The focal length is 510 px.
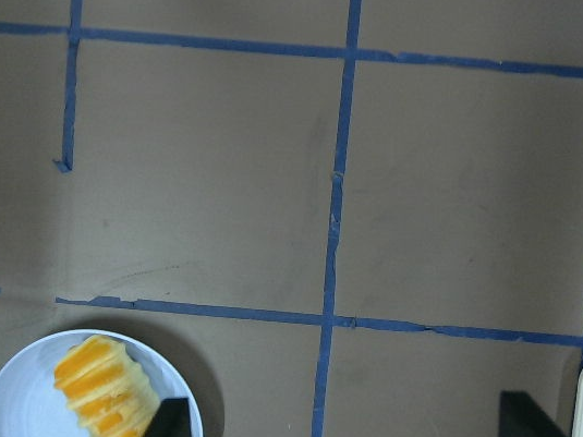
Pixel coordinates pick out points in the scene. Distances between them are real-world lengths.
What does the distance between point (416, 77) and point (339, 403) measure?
302mm

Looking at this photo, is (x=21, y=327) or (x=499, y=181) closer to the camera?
(x=499, y=181)

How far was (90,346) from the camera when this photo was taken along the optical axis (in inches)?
17.17

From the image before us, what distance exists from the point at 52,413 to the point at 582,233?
1.676ft

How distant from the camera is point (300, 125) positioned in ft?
1.467

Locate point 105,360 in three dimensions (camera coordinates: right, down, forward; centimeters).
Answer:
(-15.8, 12.0, 43.3)

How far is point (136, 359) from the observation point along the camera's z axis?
1.536 feet

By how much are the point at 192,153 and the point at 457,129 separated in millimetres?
234

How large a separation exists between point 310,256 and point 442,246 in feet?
0.392

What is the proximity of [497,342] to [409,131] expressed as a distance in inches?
8.18

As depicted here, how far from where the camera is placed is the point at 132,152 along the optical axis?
0.455m

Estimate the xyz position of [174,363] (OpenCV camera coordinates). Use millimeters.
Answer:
(-108, 134, 471)

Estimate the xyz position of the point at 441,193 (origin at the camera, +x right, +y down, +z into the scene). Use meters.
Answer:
(0.133, -0.022, 0.447)

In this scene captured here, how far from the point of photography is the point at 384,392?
464mm

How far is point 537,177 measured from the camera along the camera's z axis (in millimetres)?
443

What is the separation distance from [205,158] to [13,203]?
179 mm

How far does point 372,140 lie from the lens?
44.6cm

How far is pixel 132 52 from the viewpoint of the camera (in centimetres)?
44.8

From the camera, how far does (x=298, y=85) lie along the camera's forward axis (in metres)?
0.445
